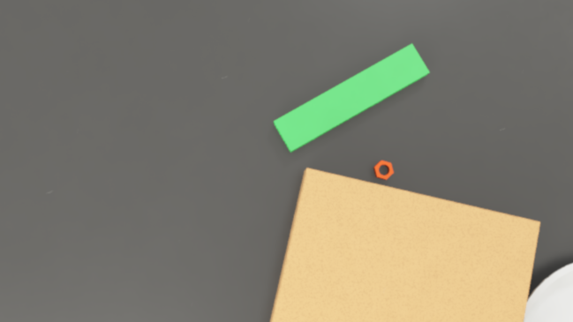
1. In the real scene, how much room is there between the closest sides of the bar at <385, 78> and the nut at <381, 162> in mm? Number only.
40
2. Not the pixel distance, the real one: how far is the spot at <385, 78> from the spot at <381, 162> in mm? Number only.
65
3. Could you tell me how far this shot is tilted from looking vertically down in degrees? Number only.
5
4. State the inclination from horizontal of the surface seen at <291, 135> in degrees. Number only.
0
